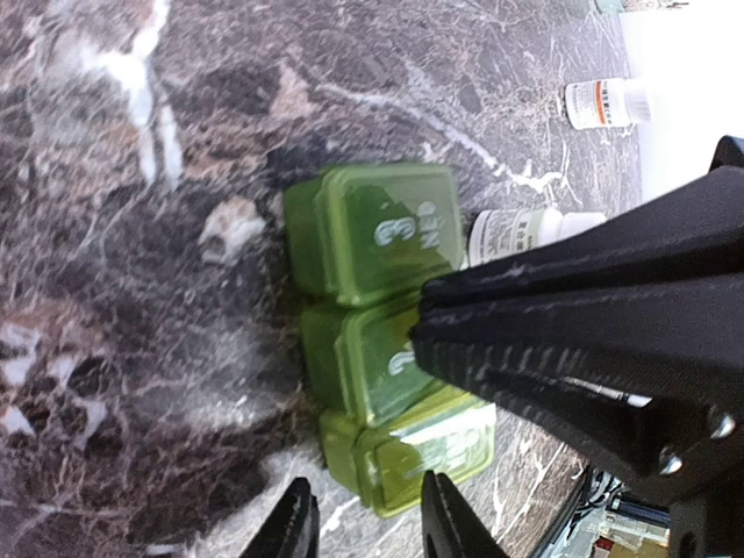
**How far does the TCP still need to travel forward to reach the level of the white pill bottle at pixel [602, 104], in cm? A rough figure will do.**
Roughly 17 centimetres ahead of the tips.

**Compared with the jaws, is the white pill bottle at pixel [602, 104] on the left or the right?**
Right!

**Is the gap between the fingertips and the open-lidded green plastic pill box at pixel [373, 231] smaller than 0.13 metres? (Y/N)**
Y

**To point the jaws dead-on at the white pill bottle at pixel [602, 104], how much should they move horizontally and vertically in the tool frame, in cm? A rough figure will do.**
It's 15 centimetres to the right and 11 centimetres up.

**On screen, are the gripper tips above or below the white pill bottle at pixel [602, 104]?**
The gripper tips appear below the white pill bottle at pixel [602, 104] in the photo.

